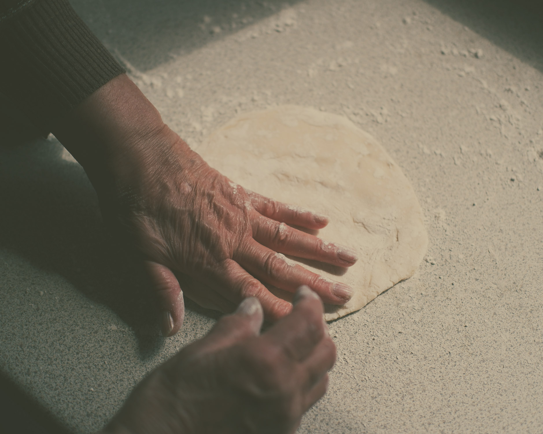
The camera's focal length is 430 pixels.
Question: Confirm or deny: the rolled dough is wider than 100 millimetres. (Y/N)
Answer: Y

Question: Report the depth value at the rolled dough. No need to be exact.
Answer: That's 294 millimetres.

